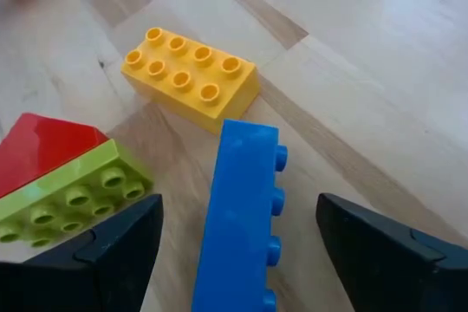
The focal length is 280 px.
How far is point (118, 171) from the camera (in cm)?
10.8
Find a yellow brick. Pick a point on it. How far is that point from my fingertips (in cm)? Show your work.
Where the fingertips would meet: at (245, 207), depth ≈ 11.0 cm
Yellow brick: at (193, 78), depth ≈ 12.6 cm
Forward = object depth - fingertip depth = 12.6 - 11.0 = 1.6 cm
Right of the fingertips ≈ -2.2 cm
Down from the fingertips ≈ -5.5 cm
Total distance = sqrt(forward^2 + right^2 + down^2) = sqrt(1.6^2 + (-2.2)^2 + (-5.5)^2) = 6.1 cm
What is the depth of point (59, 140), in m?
0.114
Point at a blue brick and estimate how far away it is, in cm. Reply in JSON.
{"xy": [241, 248], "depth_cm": 8.2}
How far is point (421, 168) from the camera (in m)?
0.108
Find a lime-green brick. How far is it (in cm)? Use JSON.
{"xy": [75, 195], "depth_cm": 10.6}
